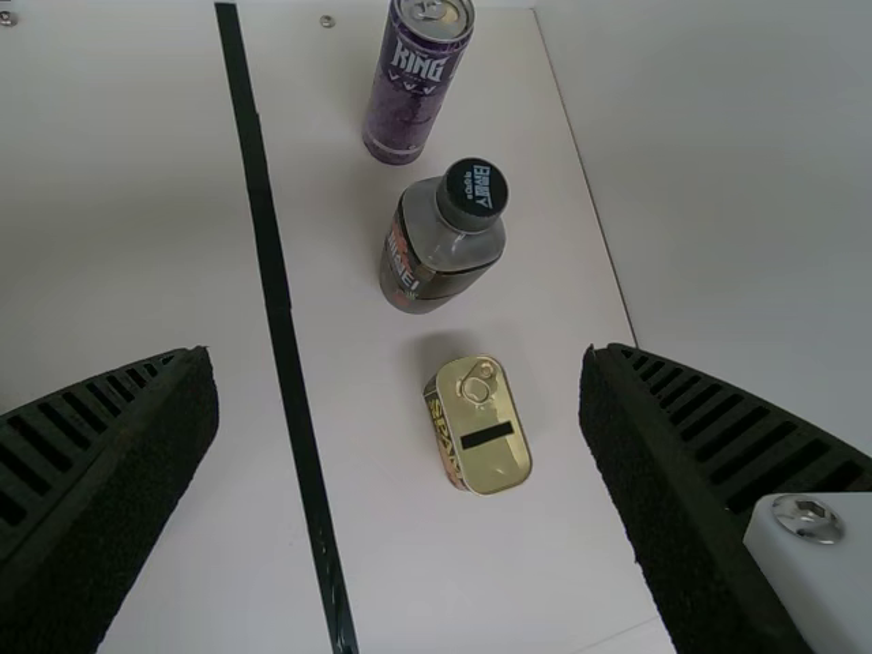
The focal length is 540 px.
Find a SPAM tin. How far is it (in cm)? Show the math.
Location: (478, 427)
Endpoints: (454, 359), (498, 493)
Span in the image = √((498 − 454)² + (493 − 359)²) = 141 px
True span ≈ 10.1 cm
Depth = focal length × true span ÷ span in the image = 540 × 10.1 ÷ 141 = 38.7 cm
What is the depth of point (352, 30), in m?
0.506
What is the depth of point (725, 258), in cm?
40.0
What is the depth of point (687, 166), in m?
0.419
